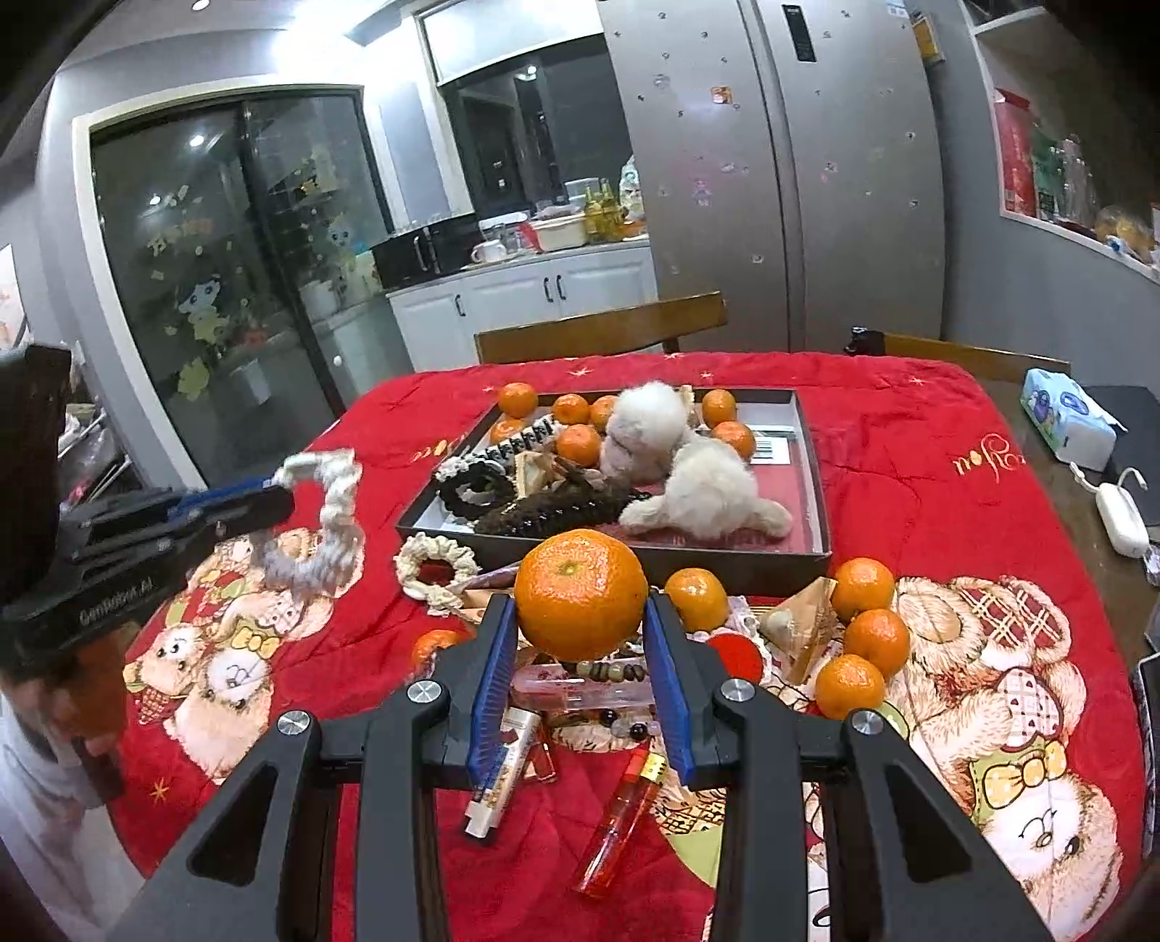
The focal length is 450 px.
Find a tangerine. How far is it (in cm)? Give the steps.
Location: (581, 587)
Endpoints: (516, 606), (647, 583)
Size in the image = √((647 − 516)² + (606 − 583)²) = 133 px
Physical size ≈ 3.6 cm
Depth = focal length × physical size ÷ size in the image = 450 × 3.6 ÷ 133 = 12.2 cm
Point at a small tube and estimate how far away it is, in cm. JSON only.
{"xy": [634, 796], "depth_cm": 17.7}
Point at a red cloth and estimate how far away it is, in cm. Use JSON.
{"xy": [920, 495], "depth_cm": 28.8}
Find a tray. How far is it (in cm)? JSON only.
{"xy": [755, 564], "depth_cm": 24.6}
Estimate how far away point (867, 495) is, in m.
0.305
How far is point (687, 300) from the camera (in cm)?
78.7
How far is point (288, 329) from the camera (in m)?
1.552
